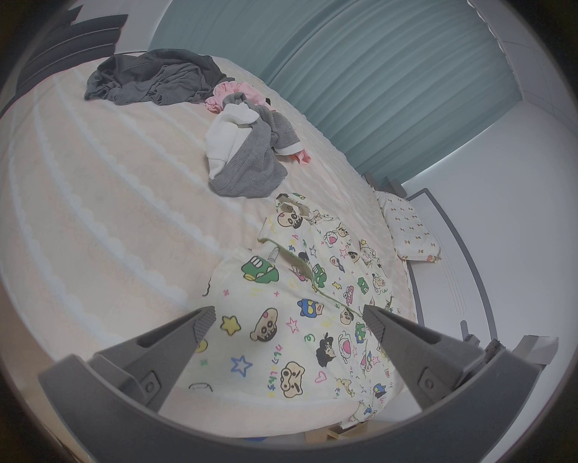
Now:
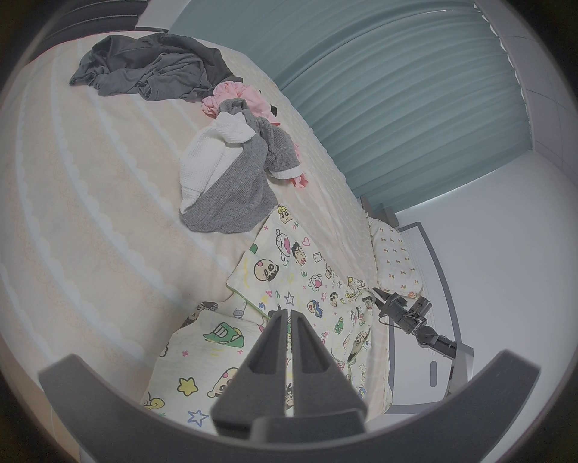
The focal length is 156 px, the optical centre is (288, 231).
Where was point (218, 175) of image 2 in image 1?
[236, 149]
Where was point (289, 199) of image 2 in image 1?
[296, 173]
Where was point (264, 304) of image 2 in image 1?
[293, 247]
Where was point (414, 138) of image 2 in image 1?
[405, 106]
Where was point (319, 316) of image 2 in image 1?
[342, 270]
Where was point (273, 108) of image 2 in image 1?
[267, 99]
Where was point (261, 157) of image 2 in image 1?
[267, 135]
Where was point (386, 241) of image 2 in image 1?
[397, 211]
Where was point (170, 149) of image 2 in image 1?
[190, 138]
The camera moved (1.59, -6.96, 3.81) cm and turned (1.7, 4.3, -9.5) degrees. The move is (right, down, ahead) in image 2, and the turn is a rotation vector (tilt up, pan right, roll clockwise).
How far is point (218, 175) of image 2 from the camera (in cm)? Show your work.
In image 1: (236, 149)
Lens distortion: too large to triangulate
Estimated depth ≈ 19.9 cm
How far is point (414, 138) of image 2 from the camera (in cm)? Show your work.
In image 1: (405, 106)
Lens distortion: too large to triangulate
Estimated depth ≈ 100.4 cm
